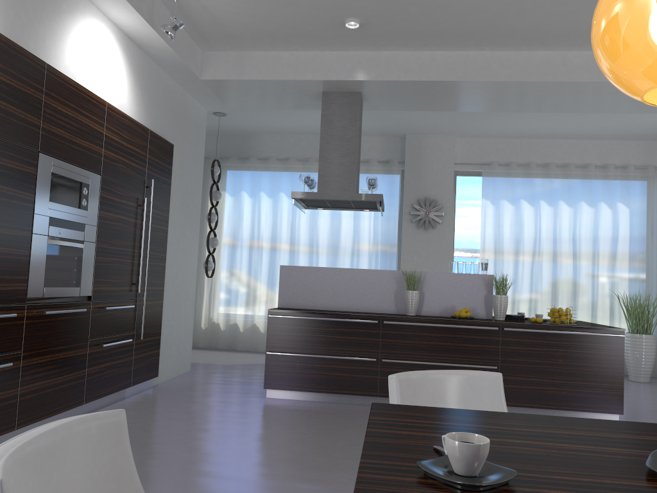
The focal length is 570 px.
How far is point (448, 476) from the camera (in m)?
1.042
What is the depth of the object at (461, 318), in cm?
555.0
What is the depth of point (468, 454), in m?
1.027
